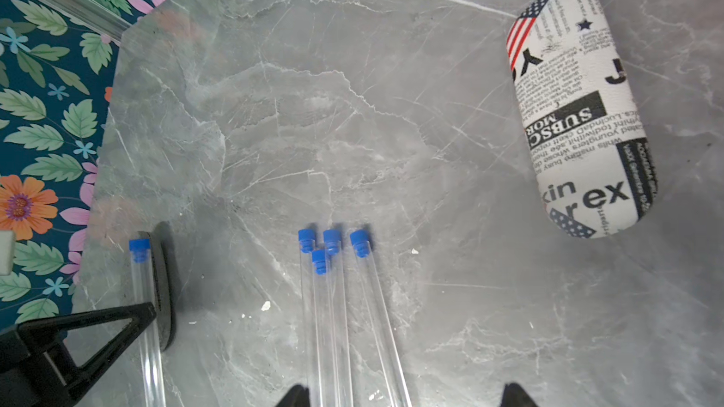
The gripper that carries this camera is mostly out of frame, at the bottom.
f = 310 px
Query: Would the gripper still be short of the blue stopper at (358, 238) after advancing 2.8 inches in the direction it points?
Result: yes
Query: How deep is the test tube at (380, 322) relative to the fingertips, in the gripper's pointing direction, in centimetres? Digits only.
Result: 14
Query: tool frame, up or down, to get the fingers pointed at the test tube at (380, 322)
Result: down
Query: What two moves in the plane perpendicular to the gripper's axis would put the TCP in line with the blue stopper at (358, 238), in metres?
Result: 0.03 left and 0.04 down
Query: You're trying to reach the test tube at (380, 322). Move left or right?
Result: left
